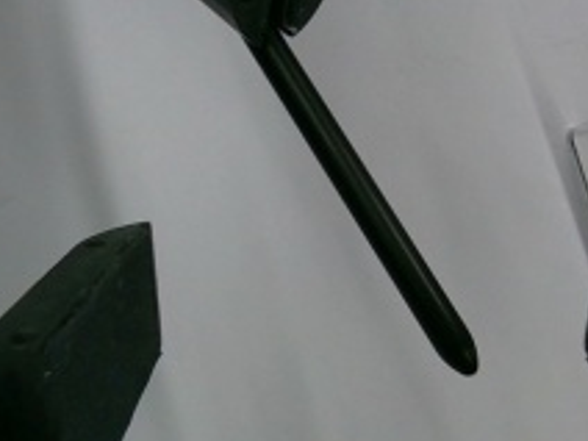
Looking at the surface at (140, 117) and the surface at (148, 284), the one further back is the surface at (140, 117).
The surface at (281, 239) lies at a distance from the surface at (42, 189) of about eight centimetres.
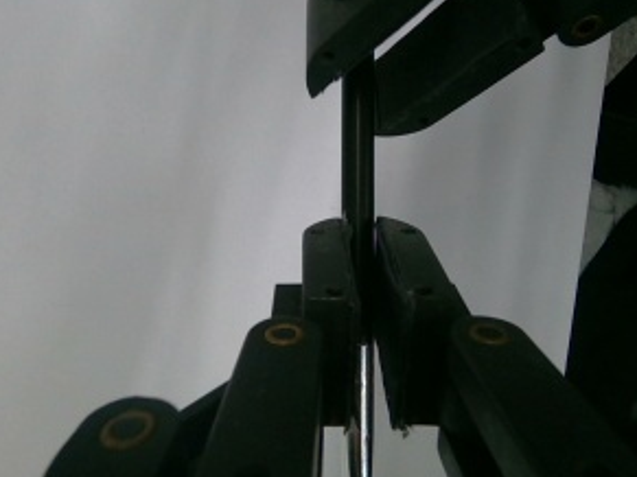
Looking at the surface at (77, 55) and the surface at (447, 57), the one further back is the surface at (77, 55).
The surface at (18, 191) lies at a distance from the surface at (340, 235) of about sixteen centimetres.
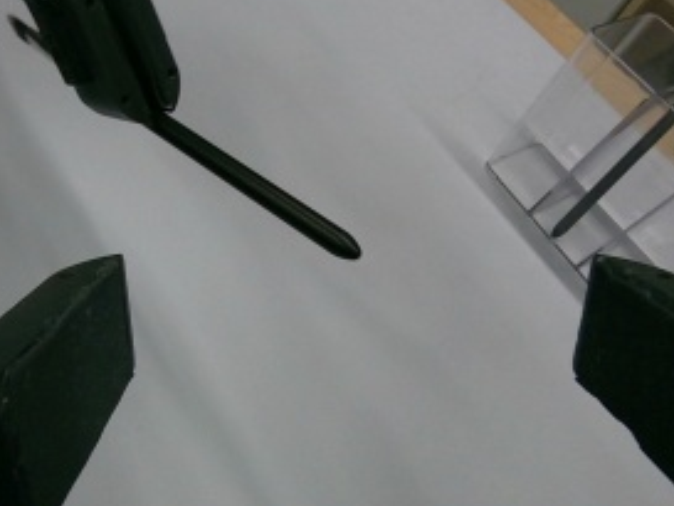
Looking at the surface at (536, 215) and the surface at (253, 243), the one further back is the surface at (536, 215).
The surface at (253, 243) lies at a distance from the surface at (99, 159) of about nine centimetres.
